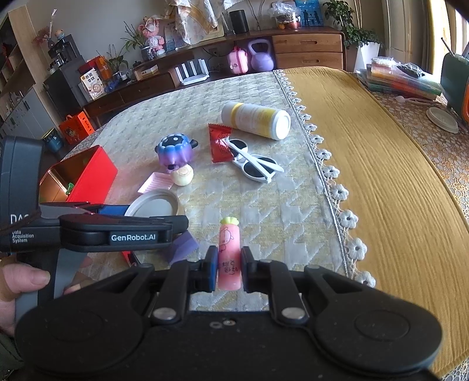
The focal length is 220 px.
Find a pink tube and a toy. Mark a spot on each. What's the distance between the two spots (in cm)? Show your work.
Pink tube: pixel (230, 246), depth ~ 13.8 cm
Toy: pixel (175, 148), depth ~ 28.4 cm
Difference in the image plane ~ 12.4 cm
Depth difference = 28.4 - 13.8 = 14.6 cm
Distance = sqrt(difference in the image plane**2 + depth difference**2) = sqrt(12.4**2 + 14.6**2) = 19.2 cm
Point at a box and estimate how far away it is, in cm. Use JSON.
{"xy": [77, 127], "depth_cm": 185.6}
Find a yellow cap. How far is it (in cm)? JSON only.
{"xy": [235, 221], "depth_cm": 15.5}
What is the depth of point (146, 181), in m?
0.299
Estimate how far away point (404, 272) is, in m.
0.144
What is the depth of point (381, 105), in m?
0.318
